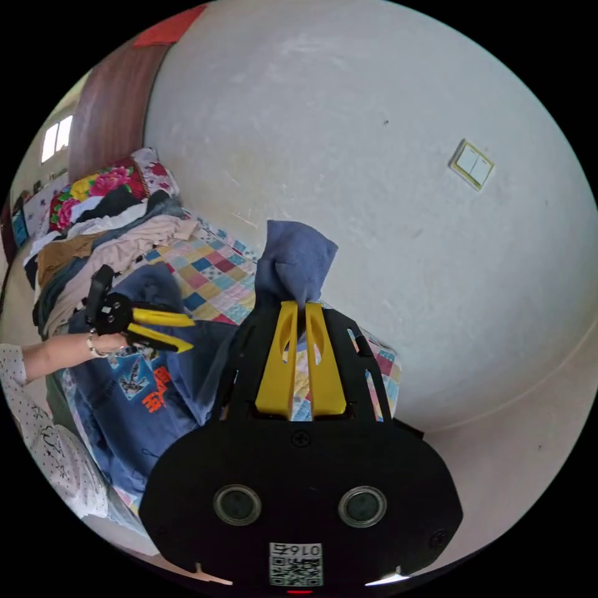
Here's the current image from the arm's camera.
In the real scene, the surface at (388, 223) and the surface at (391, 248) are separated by 6.8 cm, point to point.
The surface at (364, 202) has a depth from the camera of 39.1 cm.
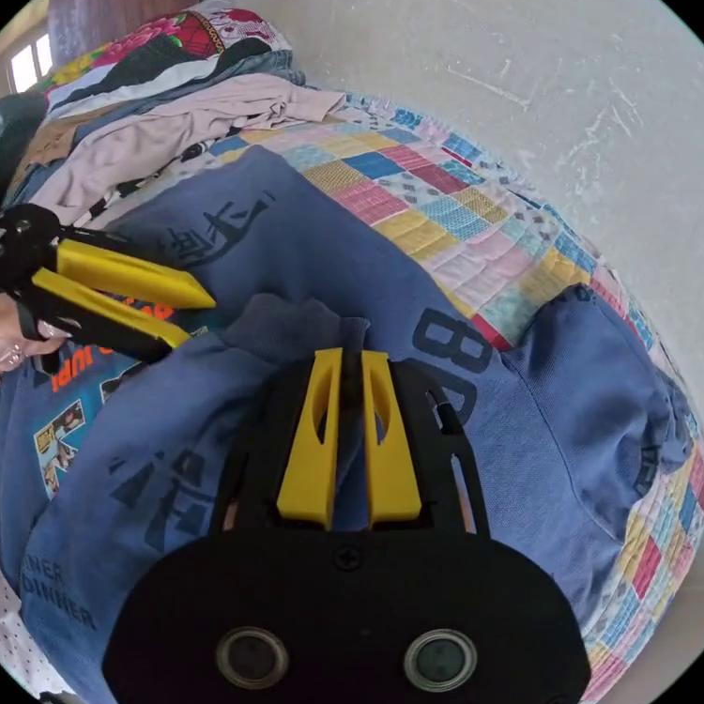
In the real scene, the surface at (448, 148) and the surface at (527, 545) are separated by 53.9 cm, point to point.
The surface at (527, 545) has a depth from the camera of 12.7 cm.
